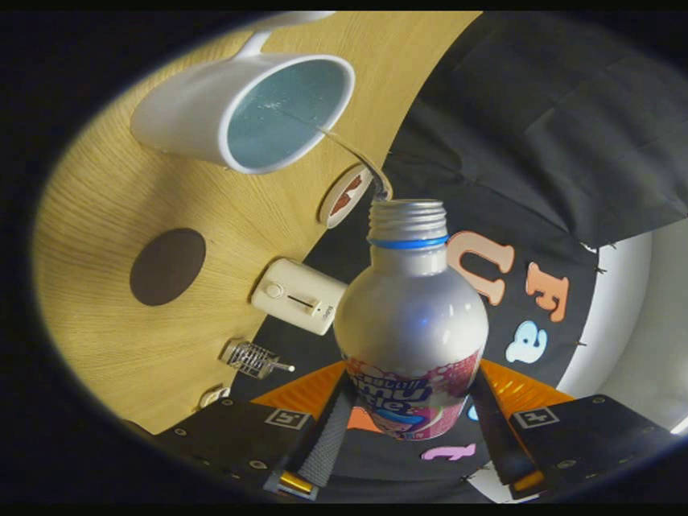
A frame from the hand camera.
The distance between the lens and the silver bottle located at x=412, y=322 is 0.085 metres.
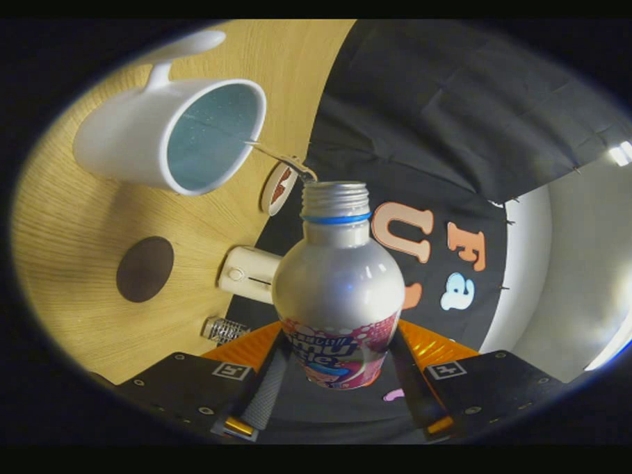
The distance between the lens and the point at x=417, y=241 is 0.856 metres.
